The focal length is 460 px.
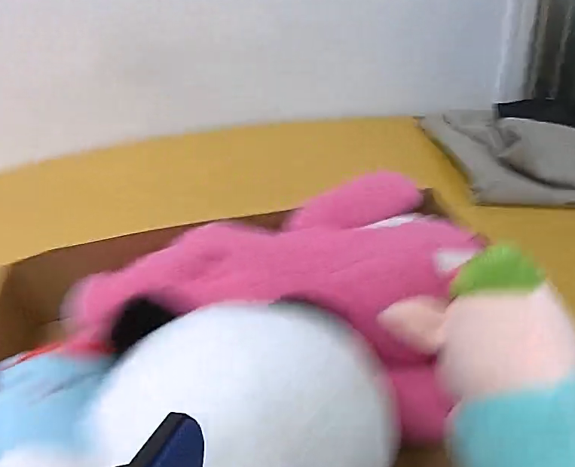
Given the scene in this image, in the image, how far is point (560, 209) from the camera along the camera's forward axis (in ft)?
1.999

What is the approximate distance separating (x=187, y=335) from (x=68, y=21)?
0.787 meters

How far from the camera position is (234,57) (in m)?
0.847

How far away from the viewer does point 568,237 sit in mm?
540

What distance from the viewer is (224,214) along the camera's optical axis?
0.622 metres

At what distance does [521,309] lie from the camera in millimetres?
248

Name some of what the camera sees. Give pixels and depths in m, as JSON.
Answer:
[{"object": "white toy", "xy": [266, 441], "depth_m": 0.181}, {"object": "pink toy", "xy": [319, 275], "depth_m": 0.346}, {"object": "doll", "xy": [515, 365], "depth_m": 0.235}]

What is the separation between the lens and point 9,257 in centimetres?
57.1

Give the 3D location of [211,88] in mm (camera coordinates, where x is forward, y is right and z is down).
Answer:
(871, -157, -280)

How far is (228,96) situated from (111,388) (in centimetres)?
75.5

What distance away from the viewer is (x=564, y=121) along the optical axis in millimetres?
786

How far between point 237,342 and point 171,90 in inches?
29.92

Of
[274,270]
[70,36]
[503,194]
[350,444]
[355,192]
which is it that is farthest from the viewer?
[70,36]

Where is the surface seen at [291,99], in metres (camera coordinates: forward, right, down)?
(0.912, 0.000, -0.269)

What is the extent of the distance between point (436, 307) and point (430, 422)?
84 mm

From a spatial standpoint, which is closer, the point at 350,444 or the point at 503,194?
the point at 350,444

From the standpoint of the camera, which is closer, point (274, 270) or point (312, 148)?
point (274, 270)

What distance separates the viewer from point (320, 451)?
0.186 metres
